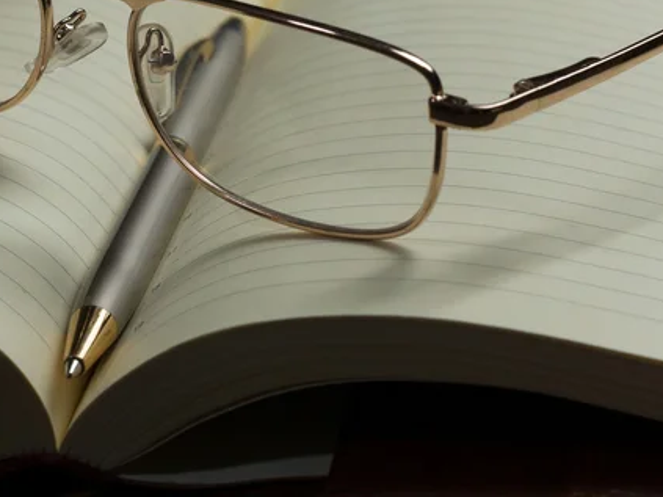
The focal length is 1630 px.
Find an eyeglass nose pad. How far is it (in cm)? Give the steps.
Pixel: (157, 68)
Opposite edges: (152, 22), (163, 121)
Size in pixels = sqrt((163 - 152)^2 + (121 - 22)^2) = 100 px
Physical size ≈ 1.8 cm
Depth = focal length * physical size / size in pixels = 1630 * 1.8 / 100 = 29.3 cm
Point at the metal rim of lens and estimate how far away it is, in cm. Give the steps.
Pixel: (256, 206)
Opposite edges: (134, 77), (428, 212)
Size in pixels = sqrt((428 - 134)^2 + (212 - 77)^2) = 324 px
Physical size ≈ 5.3 cm
Depth = focal length * physical size / size in pixels = 1630 * 5.3 / 324 = 26.7 cm
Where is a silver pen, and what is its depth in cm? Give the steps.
Pixel: (157, 195)
Opposite edges: (76, 377), (232, 19)
Size in pixels = sqrt((232 - 76)^2 + (377 - 19)^2) = 391 px
Physical size ≈ 6.9 cm
Depth = focal length * physical size / size in pixels = 1630 * 6.9 / 391 = 28.8 cm
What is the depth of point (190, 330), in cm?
25.9
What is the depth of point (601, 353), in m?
0.244
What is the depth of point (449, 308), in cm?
24.9
